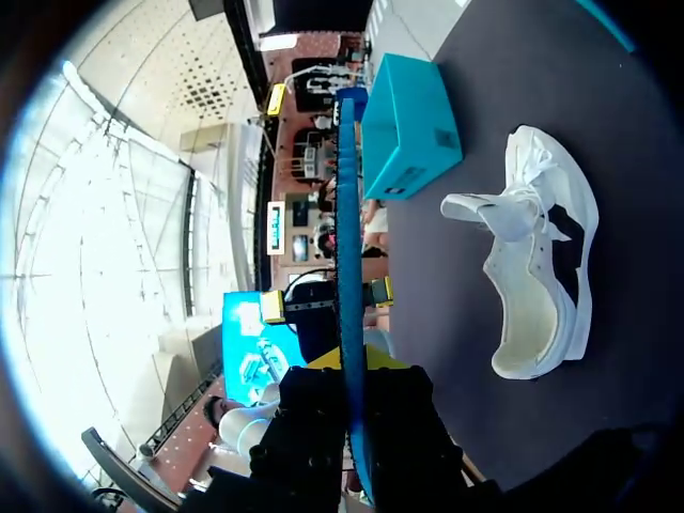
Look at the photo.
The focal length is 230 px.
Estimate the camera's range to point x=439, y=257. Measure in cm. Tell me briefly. Point x=439, y=257 sits 52.3 centimeters from the camera.
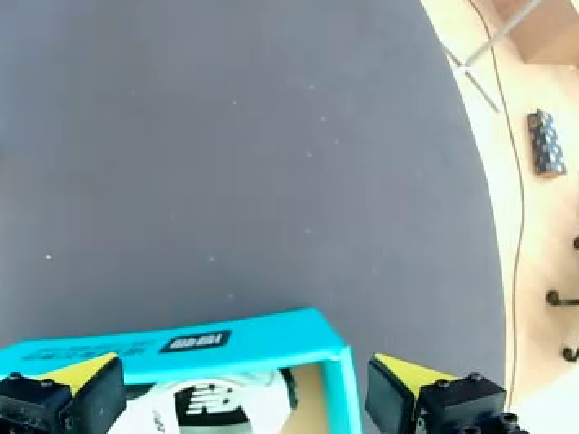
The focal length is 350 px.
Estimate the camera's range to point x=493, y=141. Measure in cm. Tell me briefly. Point x=493, y=141 sits 118.7 centimeters from the camera.
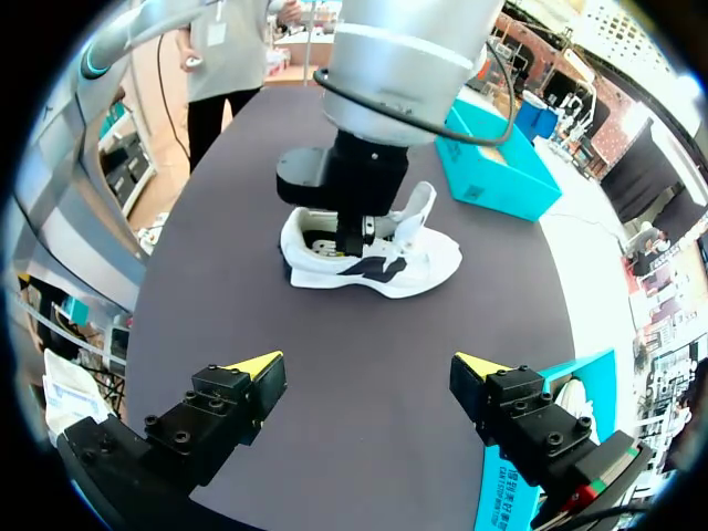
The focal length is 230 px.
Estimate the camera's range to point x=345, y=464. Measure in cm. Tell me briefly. Point x=345, y=464 sits 24.7 centimeters from the camera.
